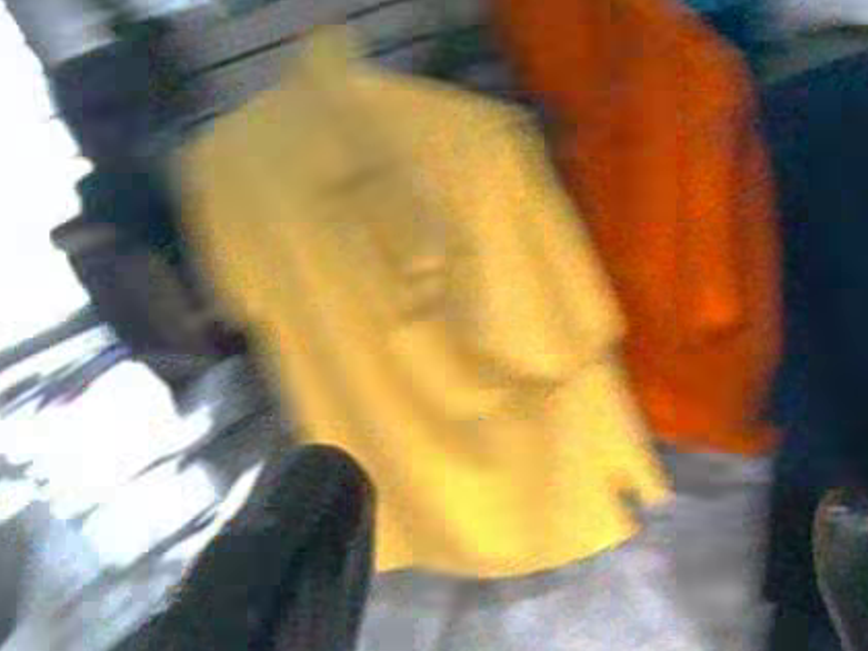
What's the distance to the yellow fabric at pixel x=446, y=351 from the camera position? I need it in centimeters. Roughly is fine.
91
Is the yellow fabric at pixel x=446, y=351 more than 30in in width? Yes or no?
no
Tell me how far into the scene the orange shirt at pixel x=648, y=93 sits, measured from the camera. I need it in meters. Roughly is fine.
0.91
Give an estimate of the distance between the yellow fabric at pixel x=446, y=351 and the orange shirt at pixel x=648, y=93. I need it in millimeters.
360
